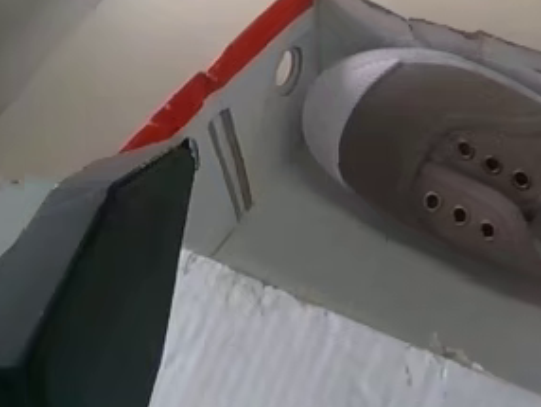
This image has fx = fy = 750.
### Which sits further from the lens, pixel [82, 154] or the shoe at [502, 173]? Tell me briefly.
Of the shoe at [502, 173] and pixel [82, 154], the one with the larger depth is pixel [82, 154].

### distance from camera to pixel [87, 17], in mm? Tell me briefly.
The depth of pixel [87, 17] is 425 mm.

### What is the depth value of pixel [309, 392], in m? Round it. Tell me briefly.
From where the picture was taken, pixel [309, 392] is about 0.20 m away.

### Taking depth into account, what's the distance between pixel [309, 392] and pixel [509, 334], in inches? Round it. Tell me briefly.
distance from pixel [309, 392] to pixel [509, 334] is roughly 4 in

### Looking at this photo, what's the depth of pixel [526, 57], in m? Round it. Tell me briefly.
Pixel [526, 57] sits 0.27 m from the camera.

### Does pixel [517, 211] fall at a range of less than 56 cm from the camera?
Yes.

